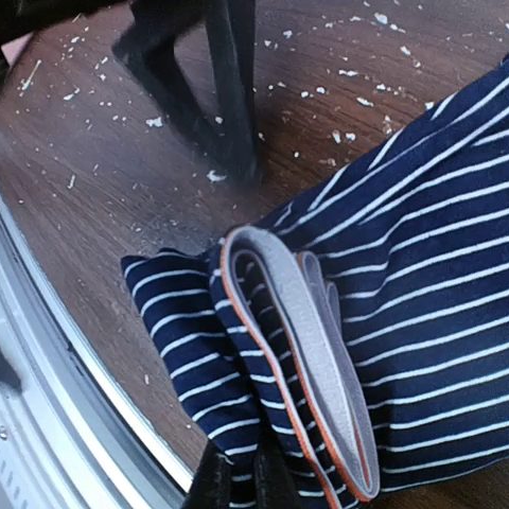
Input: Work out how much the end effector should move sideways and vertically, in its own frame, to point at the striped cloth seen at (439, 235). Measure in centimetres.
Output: right by 5.5 centimetres and up by 5.5 centimetres
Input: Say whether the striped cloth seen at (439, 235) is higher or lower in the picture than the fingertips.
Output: higher
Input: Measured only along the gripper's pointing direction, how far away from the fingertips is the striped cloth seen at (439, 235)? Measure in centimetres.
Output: 2.2 centimetres
